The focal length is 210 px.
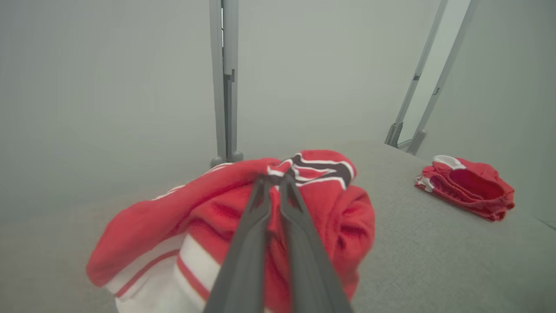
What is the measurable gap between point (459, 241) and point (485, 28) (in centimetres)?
101.9

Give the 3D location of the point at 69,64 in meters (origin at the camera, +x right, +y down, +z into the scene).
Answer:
(-0.413, -0.202, 0.401)

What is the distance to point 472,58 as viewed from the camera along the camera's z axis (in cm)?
86.9

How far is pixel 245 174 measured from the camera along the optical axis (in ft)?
0.33

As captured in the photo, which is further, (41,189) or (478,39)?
(478,39)

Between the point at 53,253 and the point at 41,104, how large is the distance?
360 millimetres

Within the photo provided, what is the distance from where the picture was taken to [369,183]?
1.322 feet

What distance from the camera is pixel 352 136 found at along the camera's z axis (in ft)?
3.45

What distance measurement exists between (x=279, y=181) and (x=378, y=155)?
50.2 centimetres

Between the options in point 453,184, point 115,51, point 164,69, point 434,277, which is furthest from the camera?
point 164,69

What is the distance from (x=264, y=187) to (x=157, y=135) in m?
0.57

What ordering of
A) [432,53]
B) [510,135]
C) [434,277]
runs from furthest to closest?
[432,53], [510,135], [434,277]

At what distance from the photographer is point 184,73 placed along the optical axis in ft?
1.73

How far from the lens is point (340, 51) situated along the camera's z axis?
76.0cm

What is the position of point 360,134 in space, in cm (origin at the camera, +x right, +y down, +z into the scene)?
(41.6, -16.2, 107.5)

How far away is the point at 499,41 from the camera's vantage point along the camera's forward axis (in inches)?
30.73

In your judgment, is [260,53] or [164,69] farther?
[260,53]

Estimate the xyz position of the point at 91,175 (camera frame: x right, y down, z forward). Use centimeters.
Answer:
(-46.4, 2.4, 51.5)

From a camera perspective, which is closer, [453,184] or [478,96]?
[453,184]

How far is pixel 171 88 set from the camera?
527 mm

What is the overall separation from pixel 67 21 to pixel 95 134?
0.745 feet

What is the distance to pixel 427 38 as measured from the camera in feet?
3.24

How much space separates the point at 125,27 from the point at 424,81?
126.0 cm
